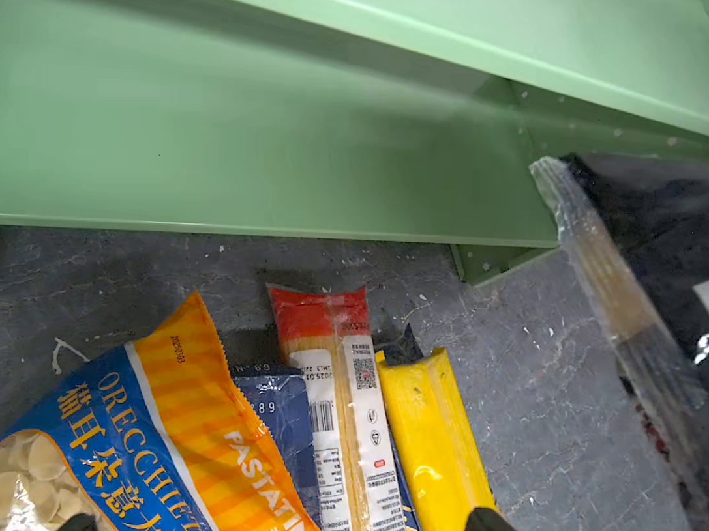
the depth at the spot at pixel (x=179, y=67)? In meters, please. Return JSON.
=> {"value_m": 0.289}
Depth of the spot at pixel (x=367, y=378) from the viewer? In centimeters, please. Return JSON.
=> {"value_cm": 35.5}
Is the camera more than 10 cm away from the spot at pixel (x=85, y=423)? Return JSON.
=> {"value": true}
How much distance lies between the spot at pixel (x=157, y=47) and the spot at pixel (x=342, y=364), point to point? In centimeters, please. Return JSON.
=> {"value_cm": 25.1}
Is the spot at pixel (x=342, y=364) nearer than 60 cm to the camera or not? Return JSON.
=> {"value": true}
